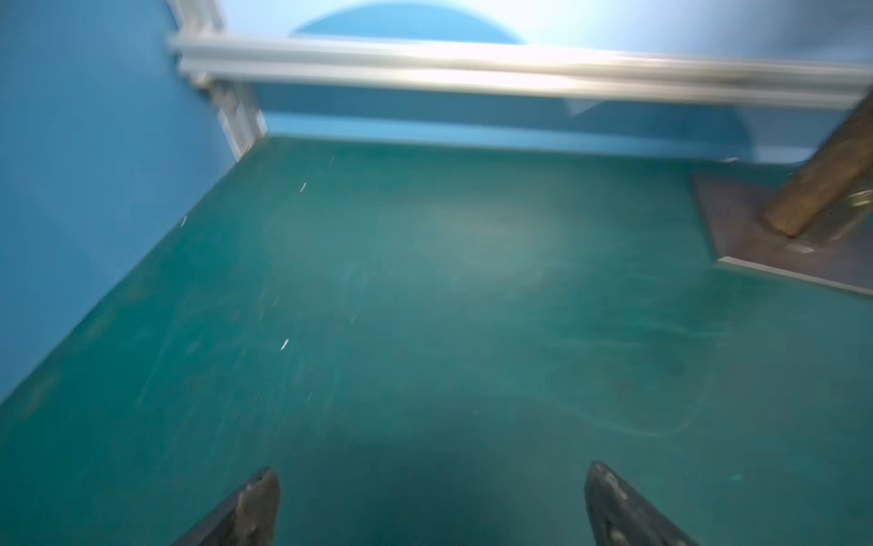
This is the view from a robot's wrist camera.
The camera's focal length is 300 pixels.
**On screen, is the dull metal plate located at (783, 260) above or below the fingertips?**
Above.

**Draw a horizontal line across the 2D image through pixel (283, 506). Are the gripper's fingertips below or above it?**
Above.

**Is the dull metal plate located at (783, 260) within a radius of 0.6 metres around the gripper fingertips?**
Yes.

